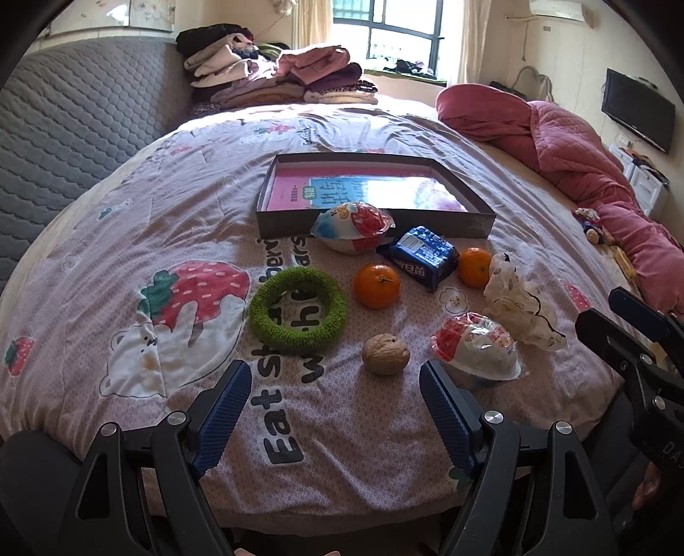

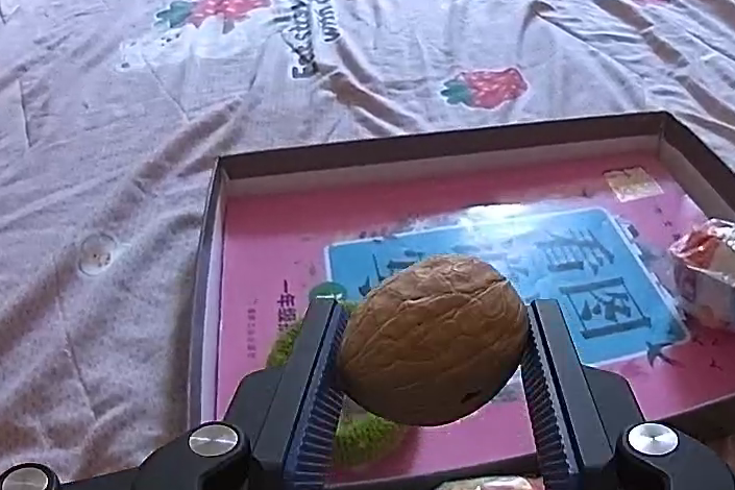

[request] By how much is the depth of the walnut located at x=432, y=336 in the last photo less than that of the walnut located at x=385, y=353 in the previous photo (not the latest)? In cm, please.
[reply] 6.9cm
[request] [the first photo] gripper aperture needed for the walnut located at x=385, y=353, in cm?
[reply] Around 3.2cm
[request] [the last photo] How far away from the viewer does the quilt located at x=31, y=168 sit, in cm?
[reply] Around 39.1cm
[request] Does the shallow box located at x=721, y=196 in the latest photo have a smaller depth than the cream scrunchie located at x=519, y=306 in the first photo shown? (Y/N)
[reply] N
